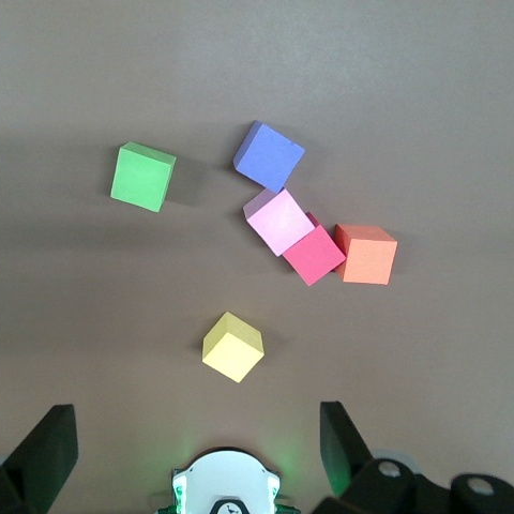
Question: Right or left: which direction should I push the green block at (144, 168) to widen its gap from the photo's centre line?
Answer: left

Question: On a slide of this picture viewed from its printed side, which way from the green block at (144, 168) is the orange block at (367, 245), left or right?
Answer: right

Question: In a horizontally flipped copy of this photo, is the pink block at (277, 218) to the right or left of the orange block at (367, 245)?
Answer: right

